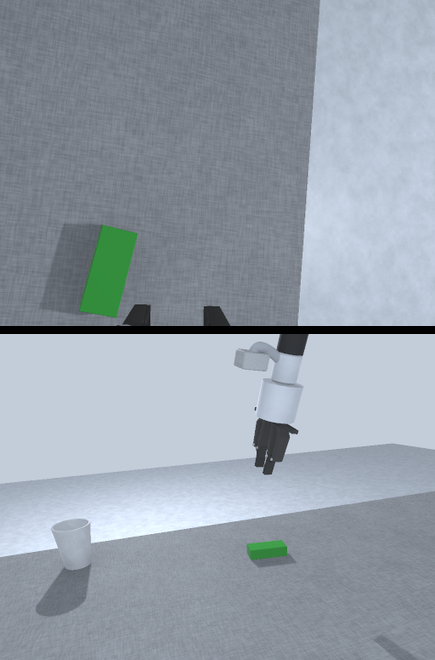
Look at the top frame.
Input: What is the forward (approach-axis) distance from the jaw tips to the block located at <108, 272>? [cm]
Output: approximately 12.6 cm
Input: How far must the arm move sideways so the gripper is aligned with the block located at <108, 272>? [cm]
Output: left by 5.5 cm
